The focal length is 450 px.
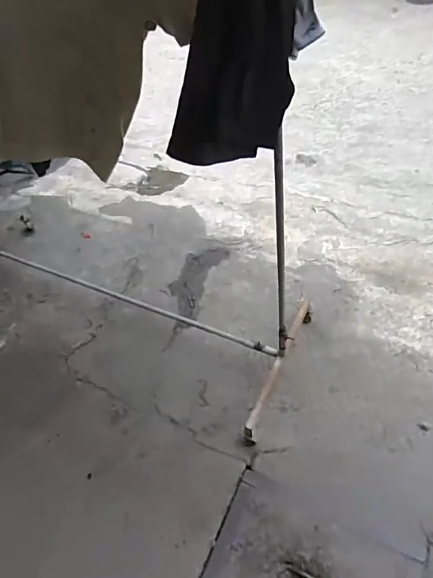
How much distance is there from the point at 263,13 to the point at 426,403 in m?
1.274

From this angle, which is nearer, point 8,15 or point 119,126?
point 8,15

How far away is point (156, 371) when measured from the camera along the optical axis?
1.626 metres

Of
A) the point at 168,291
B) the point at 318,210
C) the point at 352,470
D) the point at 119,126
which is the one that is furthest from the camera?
the point at 318,210

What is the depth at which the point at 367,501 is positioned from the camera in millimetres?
1304

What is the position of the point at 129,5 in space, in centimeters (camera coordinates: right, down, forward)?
(-15.9, -51.9, 77.2)

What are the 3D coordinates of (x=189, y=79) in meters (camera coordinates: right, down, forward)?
(-0.040, -0.308, 0.628)

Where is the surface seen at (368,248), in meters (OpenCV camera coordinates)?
(0.651, -0.178, 1.909)

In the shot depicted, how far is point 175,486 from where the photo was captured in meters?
1.380

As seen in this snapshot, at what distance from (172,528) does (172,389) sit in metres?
0.420

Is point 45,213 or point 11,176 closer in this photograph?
point 45,213

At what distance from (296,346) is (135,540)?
2.554 ft

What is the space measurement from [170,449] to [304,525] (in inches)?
17.38

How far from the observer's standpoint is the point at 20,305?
1946 millimetres

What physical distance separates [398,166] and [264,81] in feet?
6.328

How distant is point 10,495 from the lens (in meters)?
1.410

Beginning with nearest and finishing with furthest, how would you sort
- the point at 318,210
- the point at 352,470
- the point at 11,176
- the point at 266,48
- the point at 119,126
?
1. the point at 266,48
2. the point at 119,126
3. the point at 352,470
4. the point at 318,210
5. the point at 11,176

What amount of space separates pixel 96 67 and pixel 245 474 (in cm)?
117.1

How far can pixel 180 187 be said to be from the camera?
2.412 metres

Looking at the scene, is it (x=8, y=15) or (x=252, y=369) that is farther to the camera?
(x=252, y=369)

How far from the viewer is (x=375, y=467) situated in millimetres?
1361

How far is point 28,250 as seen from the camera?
6.866 feet

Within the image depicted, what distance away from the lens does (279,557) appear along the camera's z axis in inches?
48.32
